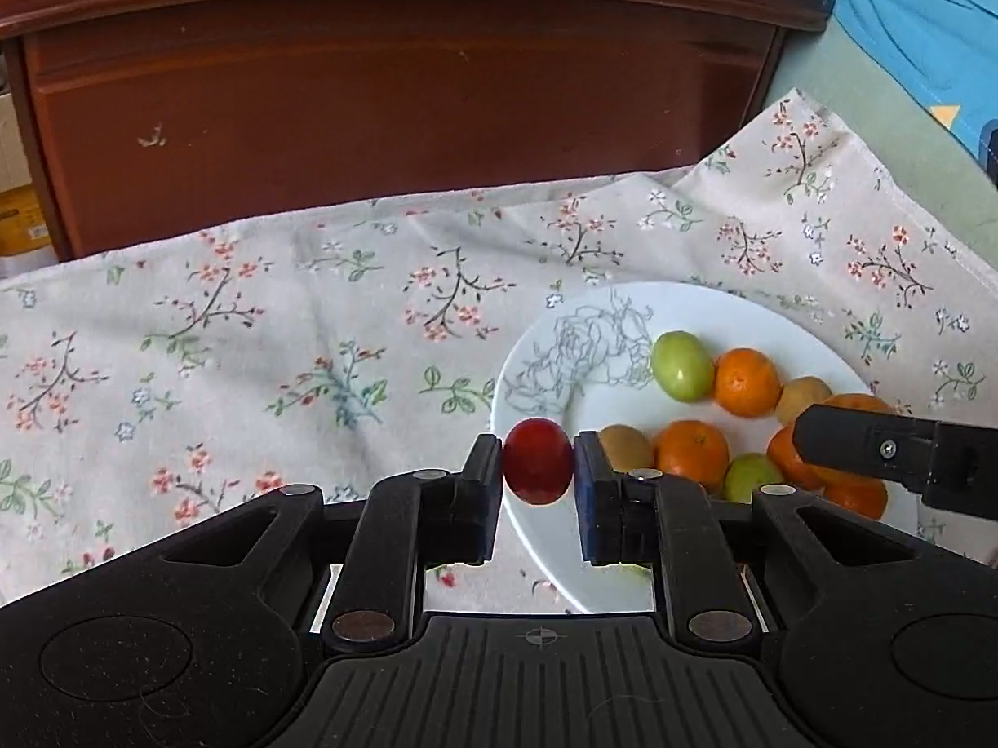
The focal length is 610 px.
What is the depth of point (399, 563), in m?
0.075
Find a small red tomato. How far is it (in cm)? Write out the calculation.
Location: (539, 453)
Edge pixels: (538, 418), (538, 504)
Size in pixels = 504 - 418 = 86 px
Physical size: about 2.1 cm
Distance = focal length * physical size / size in pixels = 610 * 2.1 / 86 = 14.9 cm
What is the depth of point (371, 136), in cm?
29.6
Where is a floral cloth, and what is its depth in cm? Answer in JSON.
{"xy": [73, 413], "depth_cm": 20.0}
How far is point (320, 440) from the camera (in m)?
0.224
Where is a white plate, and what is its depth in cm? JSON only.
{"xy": [580, 369], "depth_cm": 27.0}
